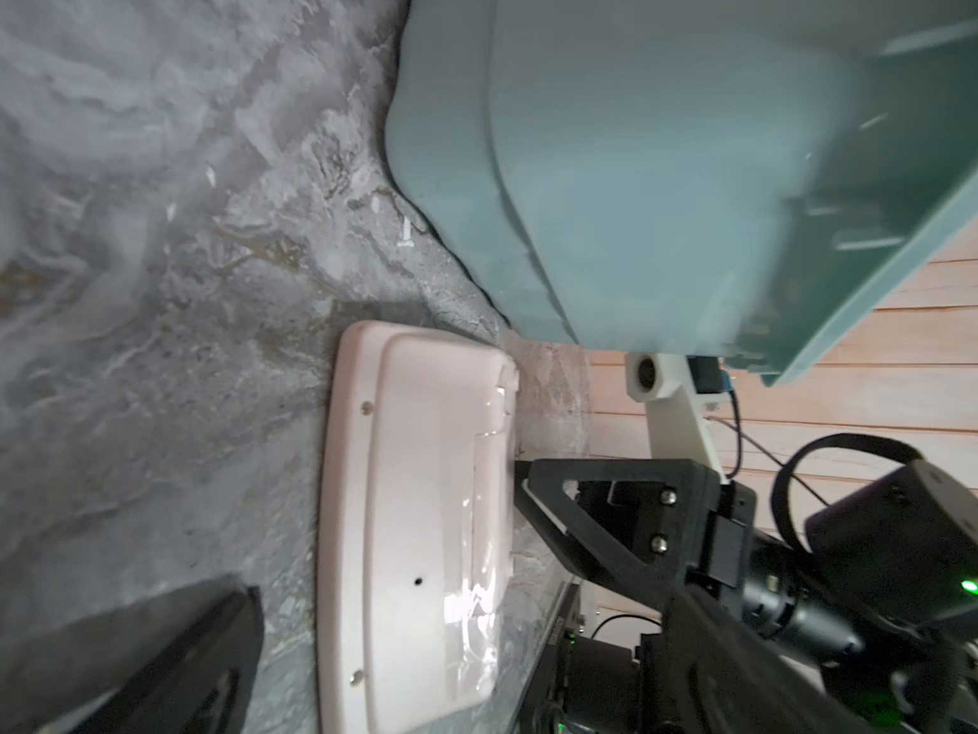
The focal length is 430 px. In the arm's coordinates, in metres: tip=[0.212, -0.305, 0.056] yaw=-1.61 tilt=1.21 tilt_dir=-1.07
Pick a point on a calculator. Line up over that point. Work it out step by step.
Calculator: pixel (418, 499)
Going straight down, the gripper lands at: (319, 572)
Gap right in the picture ≈ 0.031 m
Gap up in the picture ≈ 0.011 m
Picture right, in the arm's axes = (cos(yaw), sin(yaw)) = (cos(-1.61), sin(-1.61)) = (-0.039, -0.999)
Picture up, in the arm's axes = (-sin(yaw), cos(yaw)) = (0.999, -0.039)
Move = gap right × picture right + gap up × picture up = 0.031 × (-0.039, -0.999) + 0.011 × (0.999, -0.039) = (0.010, -0.031) m
New position = tip + move = (0.212, -0.305) + (0.010, -0.031) = (0.222, -0.336) m
Length of the move = √(0.010² + (-0.031)²) = 0.033 m
Lined up before moving (within 0.02 m)? 0.033 ≥ 0.02, so no
